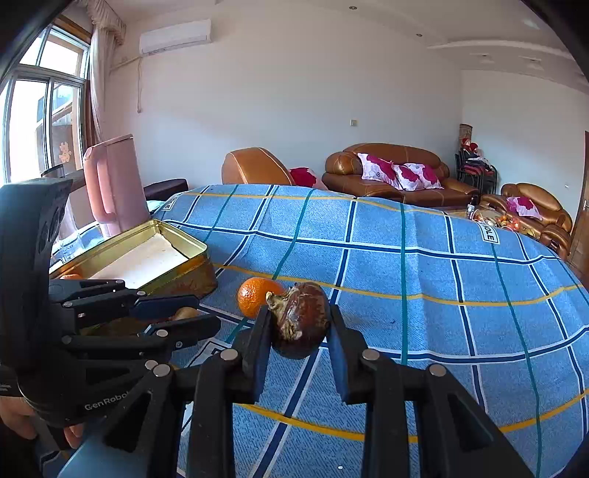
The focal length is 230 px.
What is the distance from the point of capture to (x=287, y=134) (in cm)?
232.7

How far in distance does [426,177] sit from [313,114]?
61.89 inches

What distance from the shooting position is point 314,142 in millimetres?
2468

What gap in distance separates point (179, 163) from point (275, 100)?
50.01 inches

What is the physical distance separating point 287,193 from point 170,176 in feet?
7.739

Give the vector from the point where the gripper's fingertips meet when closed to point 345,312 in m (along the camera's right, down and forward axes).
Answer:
(0.047, 0.023, 0.090)

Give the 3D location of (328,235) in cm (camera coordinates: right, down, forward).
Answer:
(4.4, -2.5, 32.2)

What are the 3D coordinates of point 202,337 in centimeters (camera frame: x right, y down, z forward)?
(-6.4, 5.6, 13.4)

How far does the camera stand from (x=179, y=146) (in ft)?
6.586

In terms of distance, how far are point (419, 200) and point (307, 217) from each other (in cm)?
221.2

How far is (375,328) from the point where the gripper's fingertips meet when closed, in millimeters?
108

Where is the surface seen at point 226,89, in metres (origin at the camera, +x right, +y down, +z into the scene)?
(-0.752, -1.753, 1.860)

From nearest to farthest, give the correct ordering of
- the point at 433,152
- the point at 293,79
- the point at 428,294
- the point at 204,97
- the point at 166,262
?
1. the point at 428,294
2. the point at 166,262
3. the point at 204,97
4. the point at 293,79
5. the point at 433,152

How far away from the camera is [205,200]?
0.419m

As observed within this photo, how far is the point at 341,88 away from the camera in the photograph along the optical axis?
2.195 m

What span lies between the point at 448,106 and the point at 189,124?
4053 millimetres

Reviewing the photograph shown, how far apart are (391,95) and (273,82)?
5.458 ft

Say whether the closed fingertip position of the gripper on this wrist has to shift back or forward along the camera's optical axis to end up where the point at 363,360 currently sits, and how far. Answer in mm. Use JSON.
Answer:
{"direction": "back", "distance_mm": 56}

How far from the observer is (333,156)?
8.169 ft

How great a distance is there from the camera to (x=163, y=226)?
0.333 m

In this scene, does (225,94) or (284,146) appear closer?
(225,94)

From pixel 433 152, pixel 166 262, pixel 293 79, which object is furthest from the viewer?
pixel 433 152

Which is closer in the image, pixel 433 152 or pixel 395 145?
pixel 395 145

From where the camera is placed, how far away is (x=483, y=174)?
247.1 centimetres

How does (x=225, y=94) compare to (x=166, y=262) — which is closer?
(x=166, y=262)

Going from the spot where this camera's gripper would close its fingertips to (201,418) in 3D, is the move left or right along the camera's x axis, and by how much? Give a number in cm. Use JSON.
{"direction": "left", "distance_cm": 2.7}

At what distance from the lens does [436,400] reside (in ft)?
0.160
